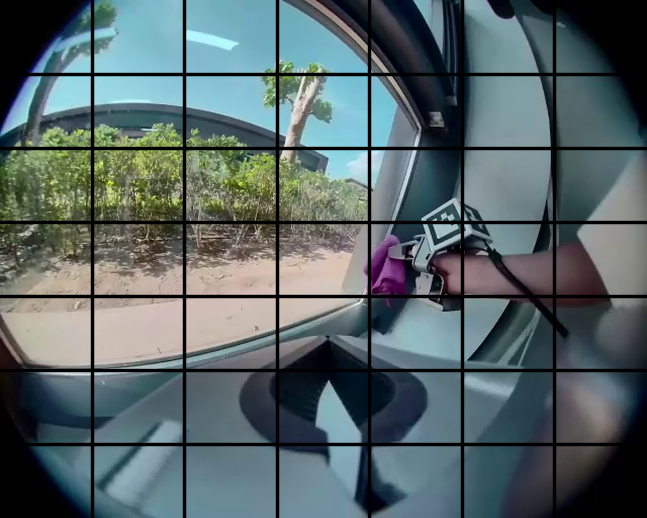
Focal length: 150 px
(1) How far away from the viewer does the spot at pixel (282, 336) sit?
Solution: approximately 28.1 centimeters
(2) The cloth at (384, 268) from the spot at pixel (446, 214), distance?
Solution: approximately 17.9 centimeters
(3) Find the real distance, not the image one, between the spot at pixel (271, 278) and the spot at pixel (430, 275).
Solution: approximately 77.1 centimeters
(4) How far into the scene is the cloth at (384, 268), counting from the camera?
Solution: approximately 33.3 centimeters
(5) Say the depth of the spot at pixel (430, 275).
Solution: approximately 21.9 centimeters
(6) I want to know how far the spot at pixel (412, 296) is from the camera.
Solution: approximately 41.6 centimeters
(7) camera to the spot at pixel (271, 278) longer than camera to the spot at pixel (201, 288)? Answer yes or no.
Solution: yes
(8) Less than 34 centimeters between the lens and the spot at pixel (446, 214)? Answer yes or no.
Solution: yes
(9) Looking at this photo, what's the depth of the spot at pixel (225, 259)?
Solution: approximately 87.8 centimeters
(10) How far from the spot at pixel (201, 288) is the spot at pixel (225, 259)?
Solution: approximately 32.6 centimeters
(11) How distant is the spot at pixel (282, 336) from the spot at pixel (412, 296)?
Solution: approximately 37.7 centimeters
